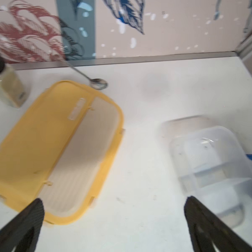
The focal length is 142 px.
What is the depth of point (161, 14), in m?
0.381
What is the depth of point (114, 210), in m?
0.267
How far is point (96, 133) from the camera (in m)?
0.224
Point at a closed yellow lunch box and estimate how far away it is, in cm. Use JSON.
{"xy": [56, 150], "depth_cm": 20.4}
